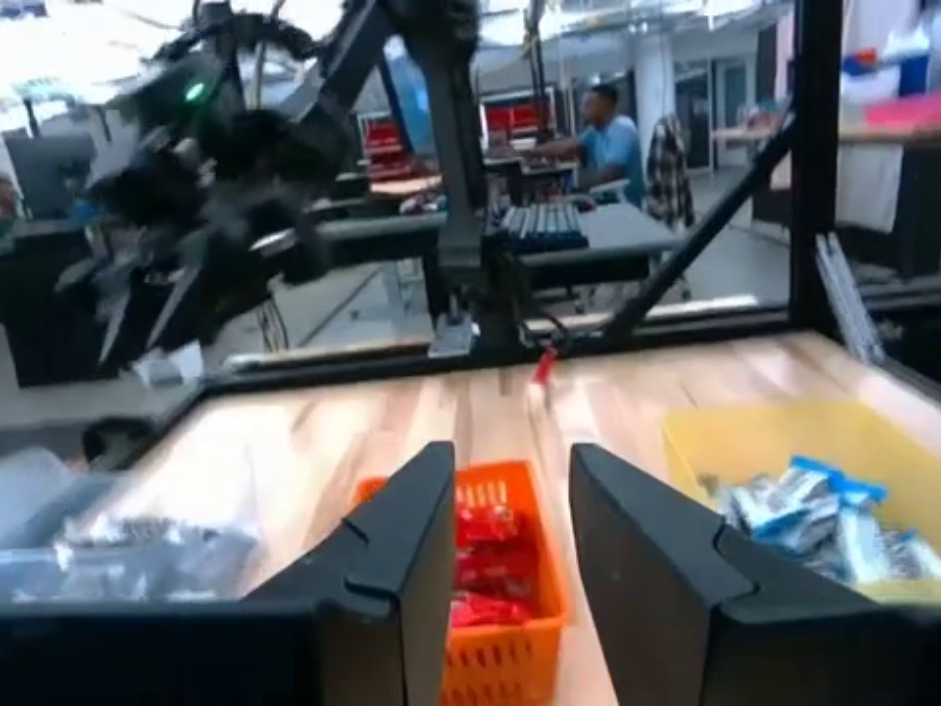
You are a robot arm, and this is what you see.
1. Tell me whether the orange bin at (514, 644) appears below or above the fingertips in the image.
below
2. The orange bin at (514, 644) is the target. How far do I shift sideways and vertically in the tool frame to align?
1.5 centimeters to the right; 15.5 centimeters down
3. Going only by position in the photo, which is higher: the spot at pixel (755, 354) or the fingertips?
the spot at pixel (755, 354)
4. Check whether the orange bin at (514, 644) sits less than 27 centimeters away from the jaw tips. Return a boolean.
true
